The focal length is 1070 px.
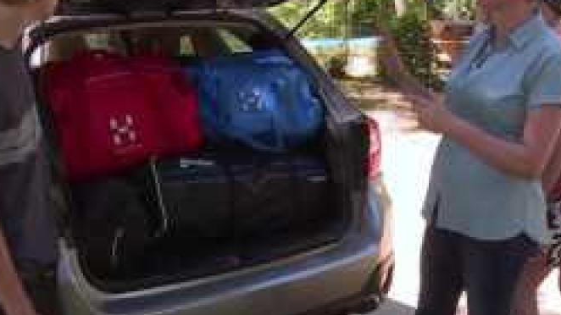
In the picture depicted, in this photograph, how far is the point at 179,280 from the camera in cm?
369

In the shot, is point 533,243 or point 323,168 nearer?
point 533,243

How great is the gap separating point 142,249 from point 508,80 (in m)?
1.42

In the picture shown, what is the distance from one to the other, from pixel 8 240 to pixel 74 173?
43.1 inches

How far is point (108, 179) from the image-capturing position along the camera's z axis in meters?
3.74

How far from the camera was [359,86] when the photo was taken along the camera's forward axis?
1640cm

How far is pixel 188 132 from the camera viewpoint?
13.0 feet

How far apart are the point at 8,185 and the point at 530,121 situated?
154 cm

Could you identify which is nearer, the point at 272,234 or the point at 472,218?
the point at 472,218

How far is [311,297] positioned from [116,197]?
2.68 feet

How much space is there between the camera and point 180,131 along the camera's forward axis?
3.94 meters

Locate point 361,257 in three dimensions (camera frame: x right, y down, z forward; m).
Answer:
(0.31, 0.38, 4.06)

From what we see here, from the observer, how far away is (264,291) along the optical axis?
3.79 m

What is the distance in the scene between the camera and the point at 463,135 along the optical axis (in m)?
3.23

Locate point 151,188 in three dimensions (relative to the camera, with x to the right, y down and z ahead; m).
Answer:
(-0.46, 0.11, 3.82)

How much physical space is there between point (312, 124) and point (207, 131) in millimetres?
434

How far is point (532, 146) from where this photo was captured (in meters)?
3.17

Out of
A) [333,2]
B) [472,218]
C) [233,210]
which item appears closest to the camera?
[472,218]

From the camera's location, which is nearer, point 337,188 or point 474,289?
point 474,289

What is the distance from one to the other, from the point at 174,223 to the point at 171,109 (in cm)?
42

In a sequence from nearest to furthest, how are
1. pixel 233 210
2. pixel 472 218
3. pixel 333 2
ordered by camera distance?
pixel 472 218
pixel 233 210
pixel 333 2

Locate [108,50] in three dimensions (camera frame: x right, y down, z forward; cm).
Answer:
(-69, -43, 426)

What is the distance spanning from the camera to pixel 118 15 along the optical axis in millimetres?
3992
